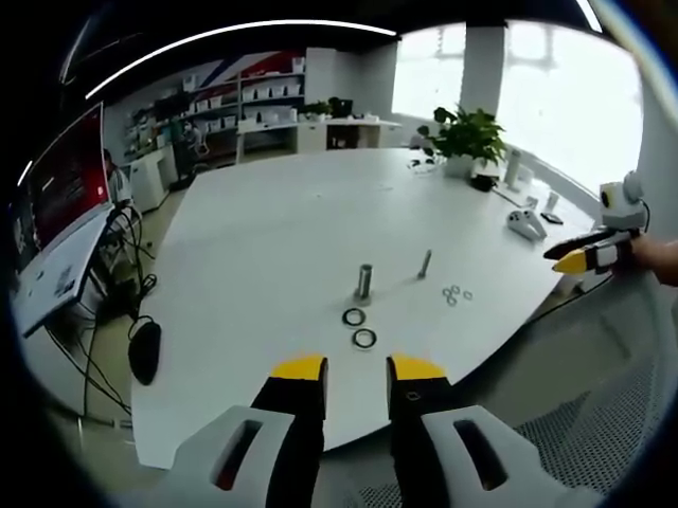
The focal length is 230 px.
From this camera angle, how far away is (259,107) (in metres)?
3.988

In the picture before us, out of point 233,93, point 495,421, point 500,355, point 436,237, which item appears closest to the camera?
point 495,421

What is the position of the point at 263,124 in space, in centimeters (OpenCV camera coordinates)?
(-126.6, -187.2, 253.8)

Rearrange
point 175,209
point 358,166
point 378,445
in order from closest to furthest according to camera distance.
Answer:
point 378,445
point 358,166
point 175,209

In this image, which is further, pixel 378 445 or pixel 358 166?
pixel 358 166

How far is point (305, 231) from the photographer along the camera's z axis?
1.677ft

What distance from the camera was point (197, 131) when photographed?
3022mm

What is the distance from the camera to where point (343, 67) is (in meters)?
3.953

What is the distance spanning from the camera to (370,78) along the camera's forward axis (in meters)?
3.870

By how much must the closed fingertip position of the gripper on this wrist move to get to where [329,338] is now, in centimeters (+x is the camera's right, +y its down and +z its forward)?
(-3.2, 6.3, 18.1)

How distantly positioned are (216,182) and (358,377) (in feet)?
3.010

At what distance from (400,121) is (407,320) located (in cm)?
439.4

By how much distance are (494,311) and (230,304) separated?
468 mm

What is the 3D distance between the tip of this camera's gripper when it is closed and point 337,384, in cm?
16.8

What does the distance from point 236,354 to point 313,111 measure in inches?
143.97

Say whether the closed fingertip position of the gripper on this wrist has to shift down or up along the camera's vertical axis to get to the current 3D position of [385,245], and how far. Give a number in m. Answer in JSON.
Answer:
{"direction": "up", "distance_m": 0.080}

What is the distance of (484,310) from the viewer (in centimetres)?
34.9

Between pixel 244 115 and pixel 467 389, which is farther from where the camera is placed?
pixel 244 115

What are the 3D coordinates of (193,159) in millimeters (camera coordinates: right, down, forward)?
(-3047, -1883, 3135)

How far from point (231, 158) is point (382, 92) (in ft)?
11.505

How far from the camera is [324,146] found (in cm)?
293.2

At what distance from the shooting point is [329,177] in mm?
803

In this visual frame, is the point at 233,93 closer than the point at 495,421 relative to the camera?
No

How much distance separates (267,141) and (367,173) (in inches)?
190.16

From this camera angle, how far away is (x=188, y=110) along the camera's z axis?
319.7 cm

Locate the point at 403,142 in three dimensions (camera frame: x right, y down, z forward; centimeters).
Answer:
(89.9, -212.6, 364.8)

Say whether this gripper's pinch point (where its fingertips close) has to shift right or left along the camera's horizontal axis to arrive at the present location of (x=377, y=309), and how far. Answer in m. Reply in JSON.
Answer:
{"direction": "right", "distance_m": 0.040}
